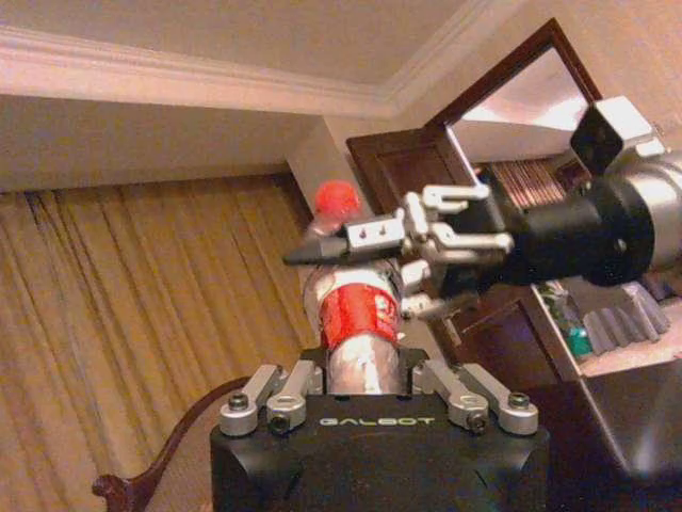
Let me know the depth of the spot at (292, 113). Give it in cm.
~231.4 cm

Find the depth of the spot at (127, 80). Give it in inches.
~67.9 in

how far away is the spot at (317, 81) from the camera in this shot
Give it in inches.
~99.2 in

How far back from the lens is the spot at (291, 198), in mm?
~3205 mm

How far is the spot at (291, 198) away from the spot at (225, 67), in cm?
~124.7 cm

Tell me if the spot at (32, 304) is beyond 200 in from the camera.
No

